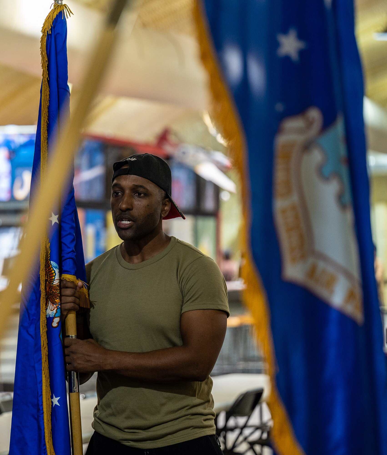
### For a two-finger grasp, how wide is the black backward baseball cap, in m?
0.16m

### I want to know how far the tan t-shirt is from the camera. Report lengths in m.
2.11m

